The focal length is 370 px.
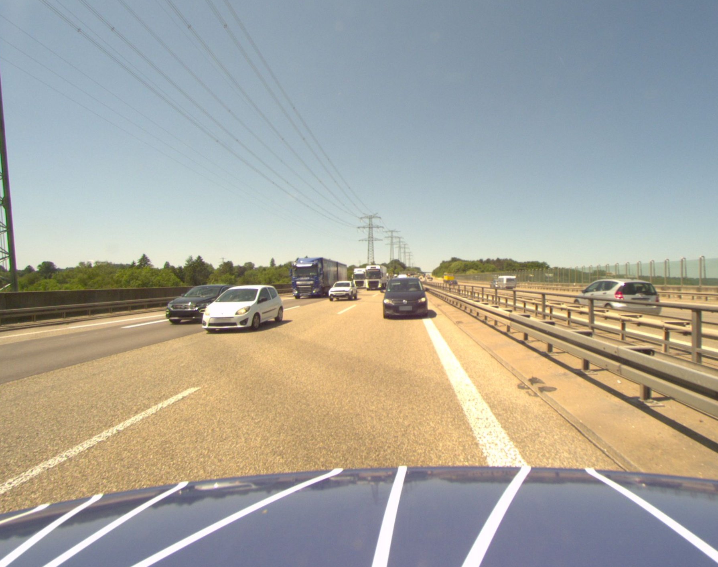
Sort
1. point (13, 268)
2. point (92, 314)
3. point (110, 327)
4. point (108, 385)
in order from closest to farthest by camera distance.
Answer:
point (108, 385)
point (110, 327)
point (92, 314)
point (13, 268)

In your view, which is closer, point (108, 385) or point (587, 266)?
point (108, 385)

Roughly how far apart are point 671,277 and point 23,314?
144 ft

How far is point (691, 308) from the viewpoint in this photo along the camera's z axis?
8.67 m

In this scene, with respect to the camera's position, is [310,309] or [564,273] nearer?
[310,309]

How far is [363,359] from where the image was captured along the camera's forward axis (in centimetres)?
774

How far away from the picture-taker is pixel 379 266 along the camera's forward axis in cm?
5721

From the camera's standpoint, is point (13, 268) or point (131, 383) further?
point (13, 268)

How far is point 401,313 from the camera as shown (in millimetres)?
13705

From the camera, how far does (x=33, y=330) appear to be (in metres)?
16.3

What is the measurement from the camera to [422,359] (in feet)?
24.3

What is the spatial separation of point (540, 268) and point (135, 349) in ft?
210

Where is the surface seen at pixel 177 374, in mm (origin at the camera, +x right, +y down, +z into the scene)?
(-3365, 1725, 7439)

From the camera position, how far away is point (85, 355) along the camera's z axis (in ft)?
32.8

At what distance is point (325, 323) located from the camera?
48.0 feet

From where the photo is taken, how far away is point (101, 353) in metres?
10.1

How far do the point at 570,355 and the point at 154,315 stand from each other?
22.0 metres

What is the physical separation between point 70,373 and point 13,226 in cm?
4419

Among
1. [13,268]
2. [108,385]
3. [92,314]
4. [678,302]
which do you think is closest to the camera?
[108,385]

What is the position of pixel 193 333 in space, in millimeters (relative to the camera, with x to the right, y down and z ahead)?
(-5570, 1709, 13497)

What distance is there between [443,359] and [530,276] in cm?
6824

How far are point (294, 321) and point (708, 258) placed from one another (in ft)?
107

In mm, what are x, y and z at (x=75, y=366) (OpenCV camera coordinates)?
(-6029, 1796, 8753)
